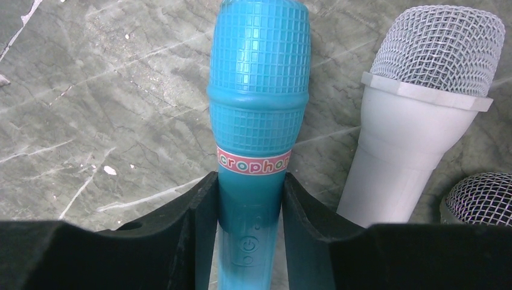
Work out how far left or right the metal grille seen at column 480, row 199 is from the claw. (in cm) Maybe 11.4cm to the right.
Estimate the straight-line distance from the gripper tips to the white microphone seen at column 416, row 121. (in cm) Estimated at 8.6cm.
How far apart are the fingertips and the blue toy microphone seen at column 258, row 90 in cm? 6.4cm away.
